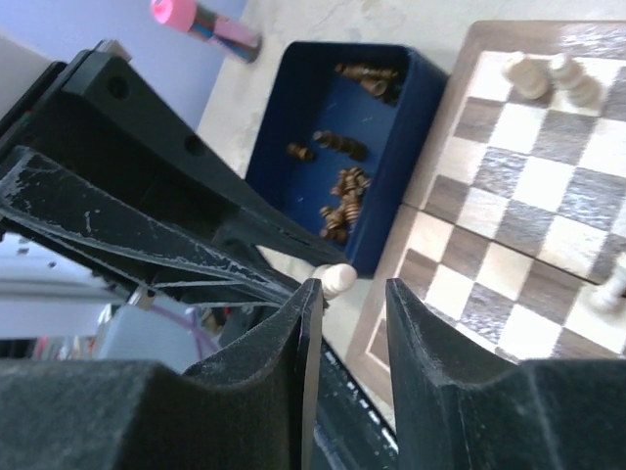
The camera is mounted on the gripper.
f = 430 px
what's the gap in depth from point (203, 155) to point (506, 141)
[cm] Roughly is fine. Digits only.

9

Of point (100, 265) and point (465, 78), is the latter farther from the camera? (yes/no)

Yes.

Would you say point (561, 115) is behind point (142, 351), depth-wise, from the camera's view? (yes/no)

No.

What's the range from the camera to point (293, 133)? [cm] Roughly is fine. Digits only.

47

